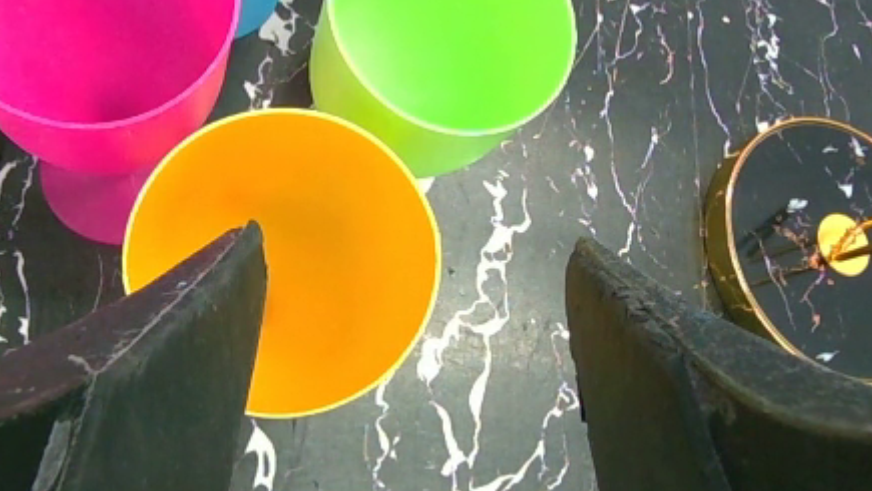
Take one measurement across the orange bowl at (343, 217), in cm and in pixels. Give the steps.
Physical size ≈ 8.8 cm
Edges: (181, 143), (399, 361)
Size in pixels = √((399 - 181)² + (361 - 143)²) = 308 px
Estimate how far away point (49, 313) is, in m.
0.336
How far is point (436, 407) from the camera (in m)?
0.368
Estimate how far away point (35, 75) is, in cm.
27.7
